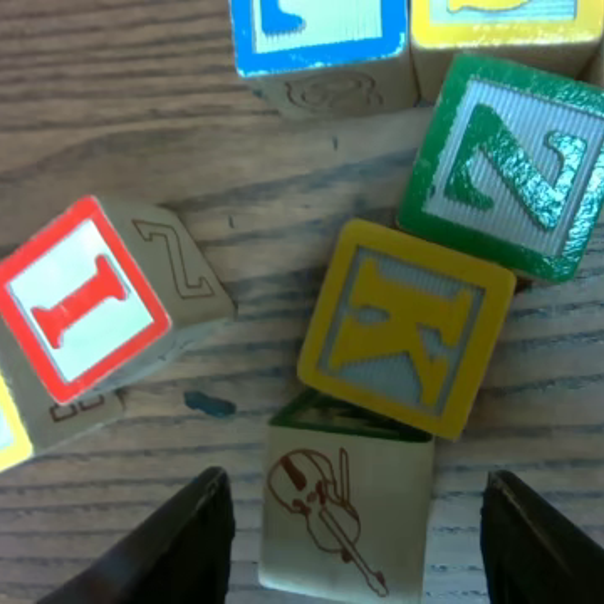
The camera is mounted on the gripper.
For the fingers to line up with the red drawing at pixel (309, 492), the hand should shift 0.8 centimetres left.
